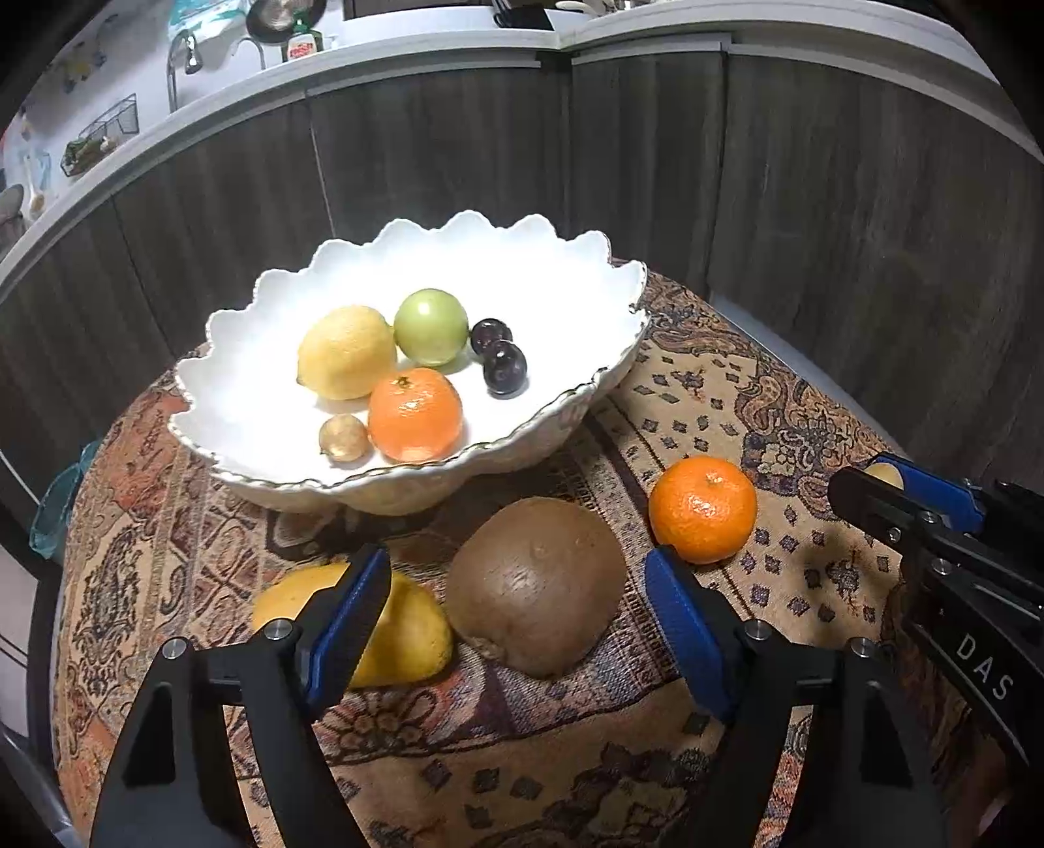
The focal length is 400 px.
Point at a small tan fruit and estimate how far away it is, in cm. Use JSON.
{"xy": [343, 437], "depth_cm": 18.2}
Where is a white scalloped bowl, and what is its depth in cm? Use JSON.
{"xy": [575, 405], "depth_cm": 13.4}
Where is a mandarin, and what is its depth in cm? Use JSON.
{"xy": [415, 414], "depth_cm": 17.4}
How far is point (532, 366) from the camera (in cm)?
24.3
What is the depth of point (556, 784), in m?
0.098
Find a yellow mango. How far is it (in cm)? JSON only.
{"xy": [405, 633], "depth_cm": 11.7}
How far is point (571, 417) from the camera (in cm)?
14.2
